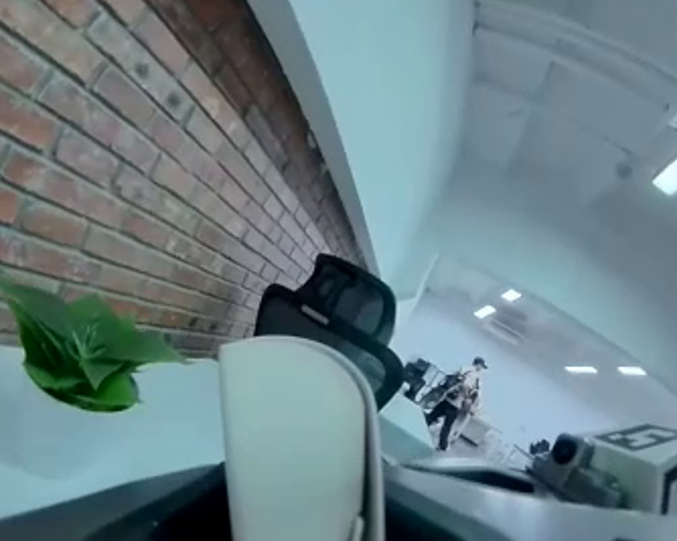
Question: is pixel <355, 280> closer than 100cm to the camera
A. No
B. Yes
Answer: B

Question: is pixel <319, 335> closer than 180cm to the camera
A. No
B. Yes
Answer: B

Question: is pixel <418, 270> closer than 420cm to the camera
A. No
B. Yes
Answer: B

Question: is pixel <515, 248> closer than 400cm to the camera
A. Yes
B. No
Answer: A

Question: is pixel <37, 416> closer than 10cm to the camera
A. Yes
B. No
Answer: B

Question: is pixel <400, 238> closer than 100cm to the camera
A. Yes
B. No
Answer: B

